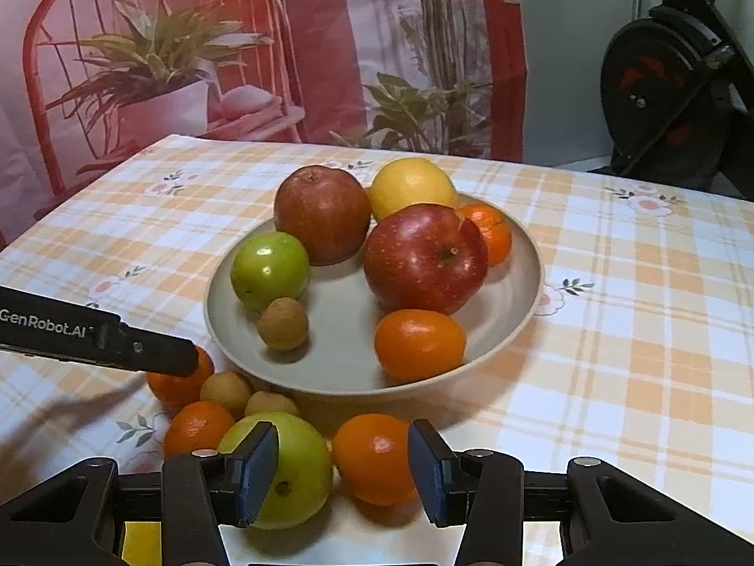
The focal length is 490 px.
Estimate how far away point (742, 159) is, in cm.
81.4
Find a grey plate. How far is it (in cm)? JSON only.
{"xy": [338, 347], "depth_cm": 26.5}
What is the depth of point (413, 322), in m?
0.224
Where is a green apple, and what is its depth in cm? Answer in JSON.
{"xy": [294, 475], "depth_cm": 17.2}
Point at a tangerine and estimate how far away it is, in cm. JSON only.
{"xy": [372, 464], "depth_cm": 17.7}
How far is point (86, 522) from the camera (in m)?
0.063
